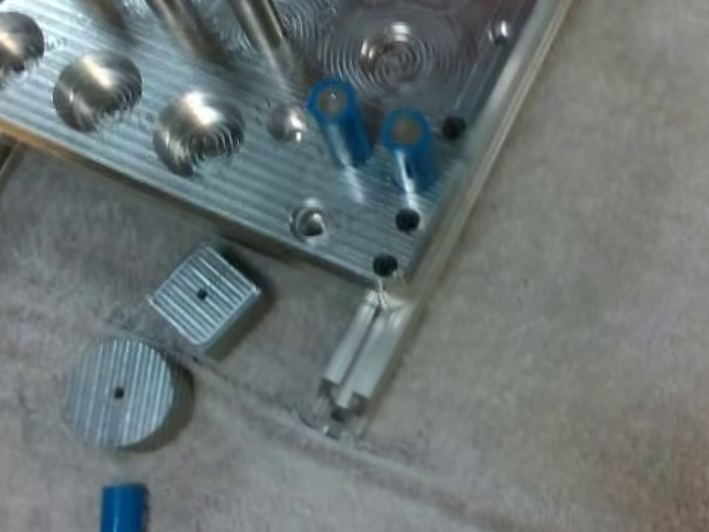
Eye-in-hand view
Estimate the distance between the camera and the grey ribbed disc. 407 mm
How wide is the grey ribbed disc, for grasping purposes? 53 mm
